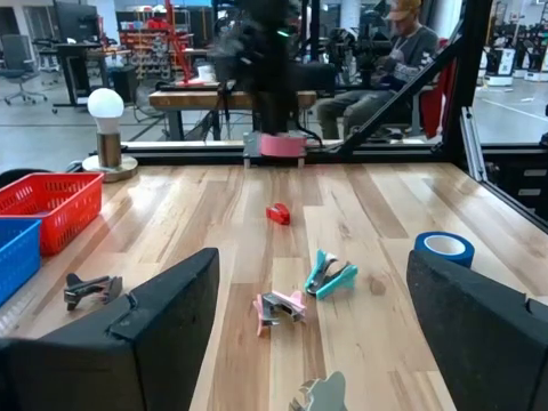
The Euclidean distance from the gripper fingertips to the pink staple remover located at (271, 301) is 0.248 meters.
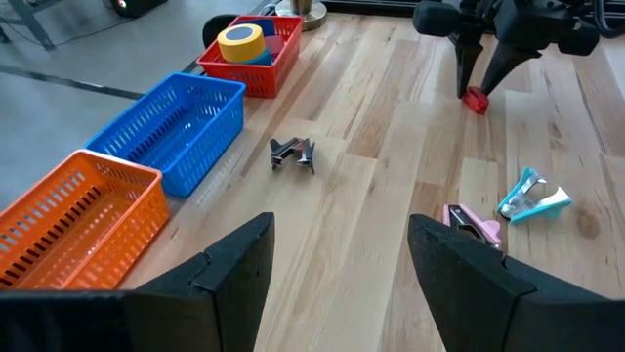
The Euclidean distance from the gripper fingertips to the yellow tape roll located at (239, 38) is 0.382 meters.
